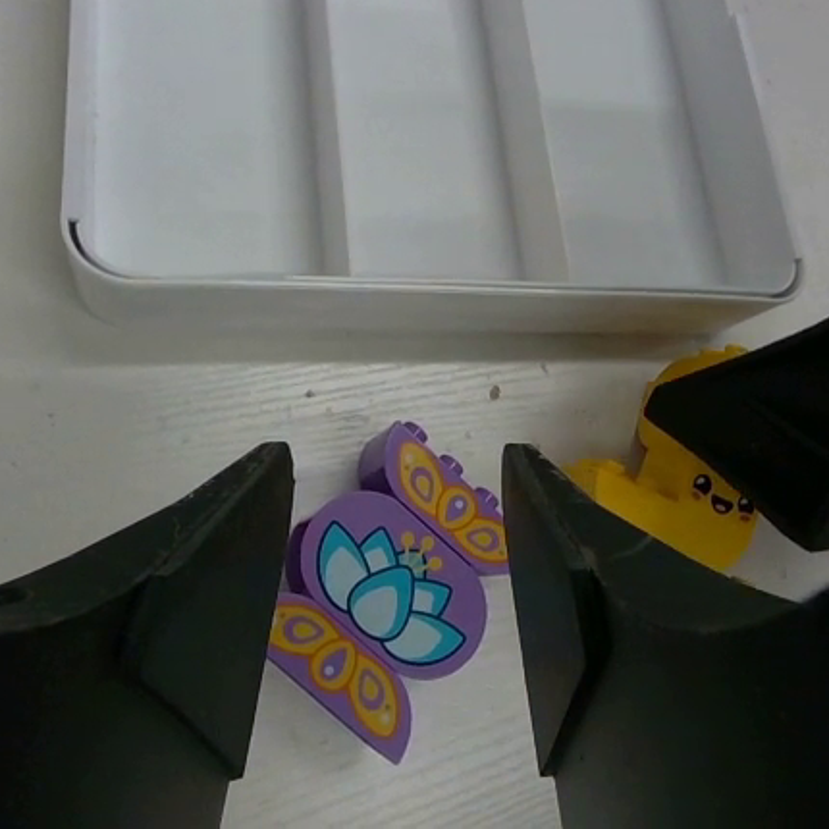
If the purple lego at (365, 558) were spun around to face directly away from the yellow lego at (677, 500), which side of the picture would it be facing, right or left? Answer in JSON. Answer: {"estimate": "left"}
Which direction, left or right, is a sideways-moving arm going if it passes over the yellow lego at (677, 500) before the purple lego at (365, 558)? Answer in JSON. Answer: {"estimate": "left"}
